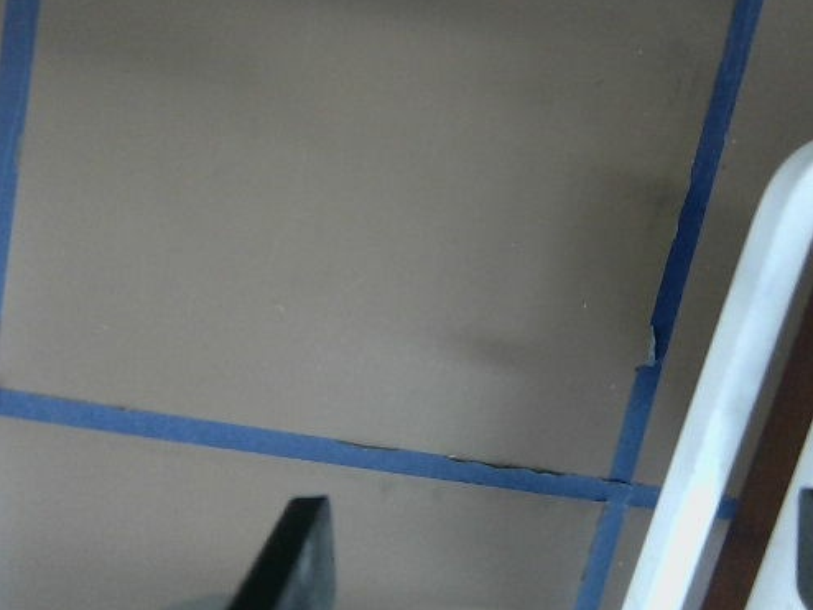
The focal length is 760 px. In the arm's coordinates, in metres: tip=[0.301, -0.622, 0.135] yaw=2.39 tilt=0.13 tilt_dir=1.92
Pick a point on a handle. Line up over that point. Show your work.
Handle: at (747, 378)
Spot straight below the gripper: (495, 333)
Error right in the image ≈ 0.033 m
Error up in the image ≈ 0.032 m, after correcting for the viewing angle (in raw pixels, the point is below the landing spot)
Image right, in the arm's axes = (cos(yaw), sin(yaw)) = (cos(2.39), sin(2.39)) = (-0.731, 0.683)
Image up, in the arm's axes = (-sin(yaw), cos(yaw)) = (-0.683, -0.731)
Move = error right * image right + error up * image up = 0.033 * (-0.731, 0.683) + 0.032 * (-0.683, -0.731) = (-0.046, -0.001) m
Goal = tip + move = (0.301, -0.622) + (-0.046, -0.001) = (0.255, -0.623) m
Length of the move = sqrt((-0.046)^2 + (-0.001)^2) = 0.046 m
Already lined up (within 0.02 m)? 0.046 >= 0.02, so no
